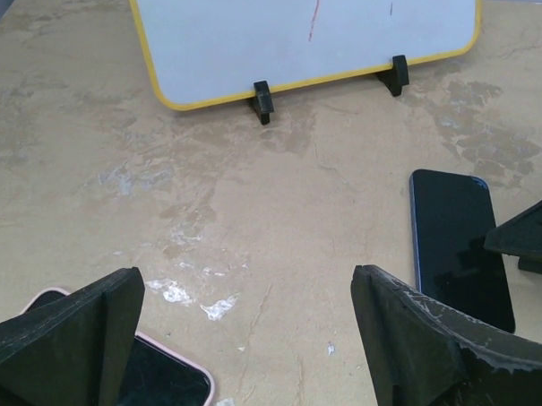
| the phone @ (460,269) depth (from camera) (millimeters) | 301 |
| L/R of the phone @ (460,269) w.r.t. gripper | right |
